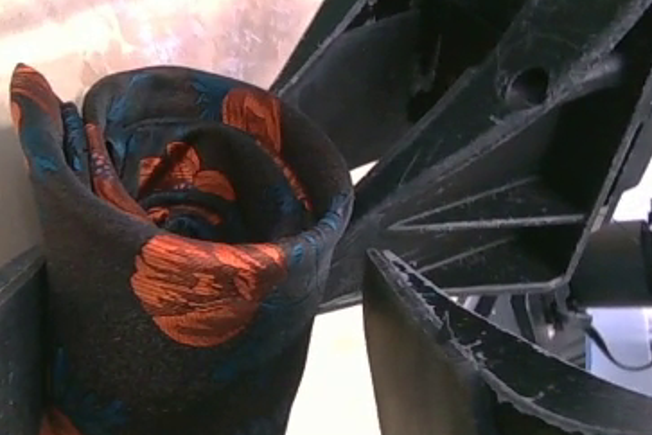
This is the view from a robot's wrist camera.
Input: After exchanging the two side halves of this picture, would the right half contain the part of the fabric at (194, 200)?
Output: Yes
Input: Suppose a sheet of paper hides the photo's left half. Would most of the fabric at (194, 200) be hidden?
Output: Yes
